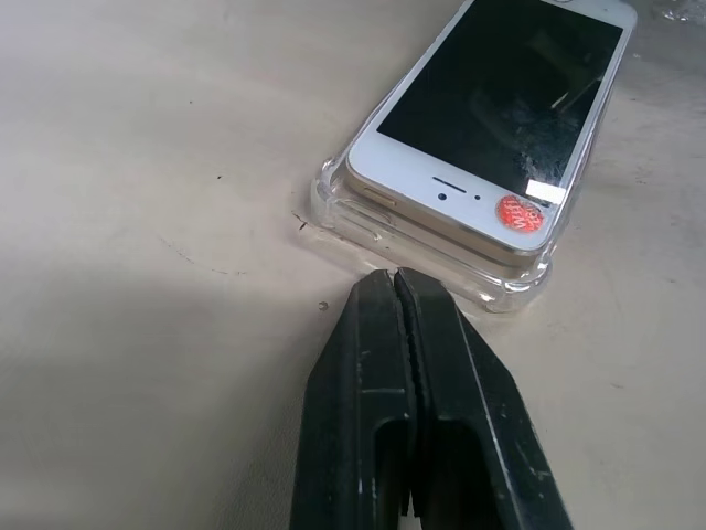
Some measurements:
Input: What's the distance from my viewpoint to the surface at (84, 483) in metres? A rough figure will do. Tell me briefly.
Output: Somewhere near 0.08 metres.
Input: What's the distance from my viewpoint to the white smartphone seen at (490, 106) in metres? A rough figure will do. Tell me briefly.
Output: Somewhere near 0.13 metres.
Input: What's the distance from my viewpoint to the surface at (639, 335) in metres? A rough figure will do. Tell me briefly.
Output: Somewhere near 0.10 metres.
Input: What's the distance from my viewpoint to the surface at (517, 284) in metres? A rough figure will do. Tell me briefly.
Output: Somewhere near 0.10 metres.
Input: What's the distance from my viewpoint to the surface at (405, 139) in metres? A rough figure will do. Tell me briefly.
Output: Somewhere near 0.12 metres.
